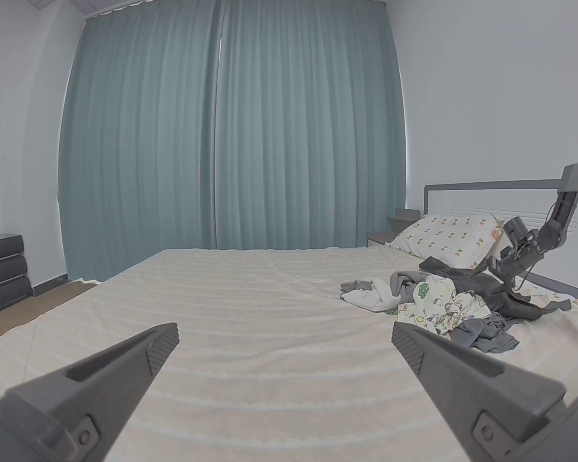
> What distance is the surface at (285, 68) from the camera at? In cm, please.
160.0
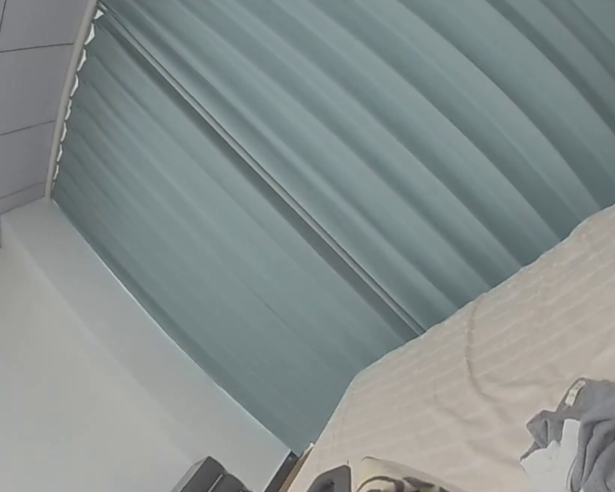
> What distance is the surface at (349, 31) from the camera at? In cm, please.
141.8
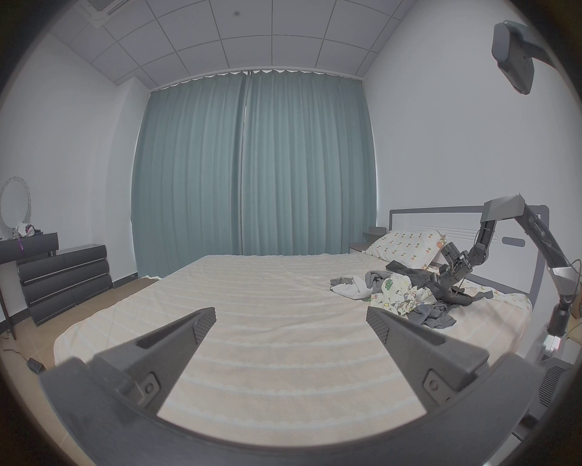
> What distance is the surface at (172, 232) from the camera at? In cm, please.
170.1
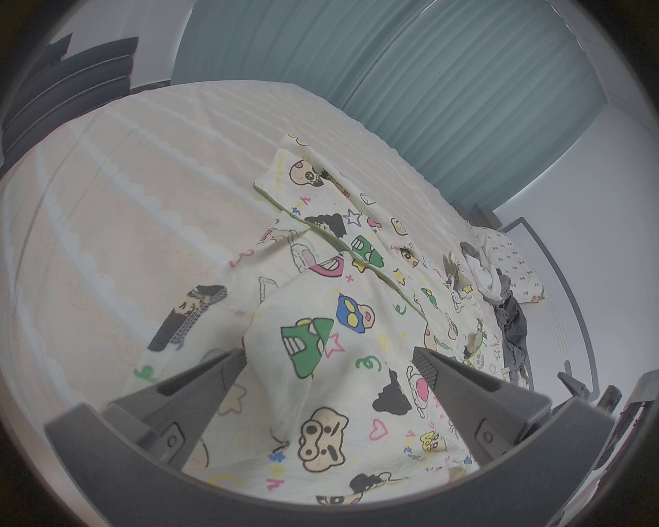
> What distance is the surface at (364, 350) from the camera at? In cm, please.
15.2
